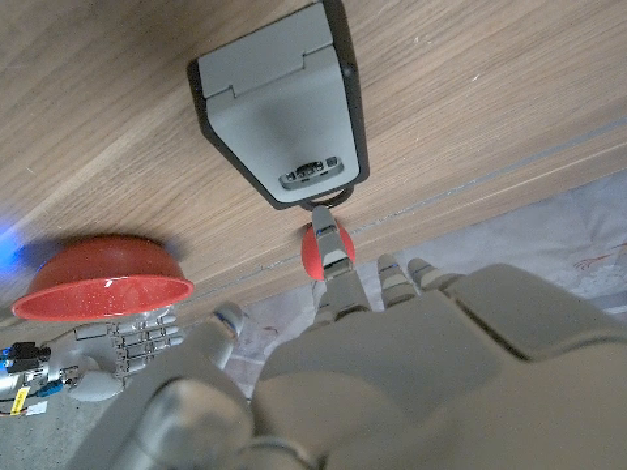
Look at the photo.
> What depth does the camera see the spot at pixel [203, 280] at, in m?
Estimated at 0.539 meters.
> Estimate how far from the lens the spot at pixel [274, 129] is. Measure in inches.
It's 6.3 inches away.
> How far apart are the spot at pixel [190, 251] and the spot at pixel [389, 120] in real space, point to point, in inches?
approx 11.8 inches
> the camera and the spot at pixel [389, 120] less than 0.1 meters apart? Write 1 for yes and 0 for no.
0
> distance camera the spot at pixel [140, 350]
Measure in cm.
Maybe 51.5 centimeters.
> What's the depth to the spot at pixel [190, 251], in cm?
The spot at pixel [190, 251] sits about 39.9 centimeters away.
